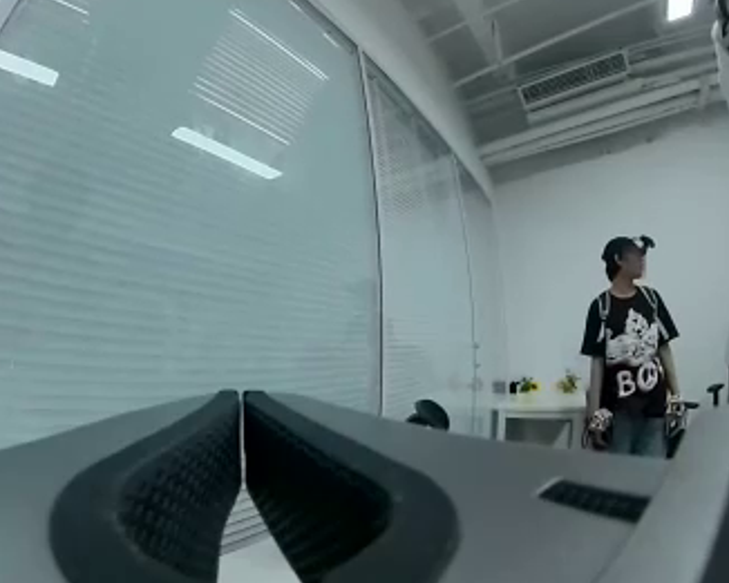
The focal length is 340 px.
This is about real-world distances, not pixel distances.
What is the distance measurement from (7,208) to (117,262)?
179 mm

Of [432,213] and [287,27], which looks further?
[432,213]

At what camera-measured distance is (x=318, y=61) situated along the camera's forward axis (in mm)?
919

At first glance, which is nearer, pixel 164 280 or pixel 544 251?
pixel 164 280

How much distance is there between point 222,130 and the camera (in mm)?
588

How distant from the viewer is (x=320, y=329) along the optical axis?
819 millimetres

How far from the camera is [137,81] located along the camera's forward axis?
0.420 m

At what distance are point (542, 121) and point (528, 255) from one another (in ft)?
3.269

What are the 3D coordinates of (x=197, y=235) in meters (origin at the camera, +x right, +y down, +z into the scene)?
(-0.287, -0.094, 0.535)

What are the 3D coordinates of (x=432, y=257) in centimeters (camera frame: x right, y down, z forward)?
(28.4, -13.5, 147.1)

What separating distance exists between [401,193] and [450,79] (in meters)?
1.699

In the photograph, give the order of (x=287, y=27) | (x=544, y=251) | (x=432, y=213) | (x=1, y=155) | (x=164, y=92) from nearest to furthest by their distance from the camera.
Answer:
(x=1, y=155), (x=164, y=92), (x=287, y=27), (x=432, y=213), (x=544, y=251)

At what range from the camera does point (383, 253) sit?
1100 mm

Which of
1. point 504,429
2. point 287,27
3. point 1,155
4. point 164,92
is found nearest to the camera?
point 1,155

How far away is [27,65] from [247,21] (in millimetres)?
591

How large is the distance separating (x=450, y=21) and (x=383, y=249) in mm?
1933

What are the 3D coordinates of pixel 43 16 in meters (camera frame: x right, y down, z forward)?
(-0.476, -0.440, 0.256)

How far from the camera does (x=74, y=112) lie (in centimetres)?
33.0

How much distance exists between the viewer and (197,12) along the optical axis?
0.530 metres

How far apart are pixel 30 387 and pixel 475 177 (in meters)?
2.557

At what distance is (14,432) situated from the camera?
0.889 feet

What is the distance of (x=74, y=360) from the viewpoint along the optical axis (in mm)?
348

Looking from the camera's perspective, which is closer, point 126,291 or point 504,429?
point 126,291
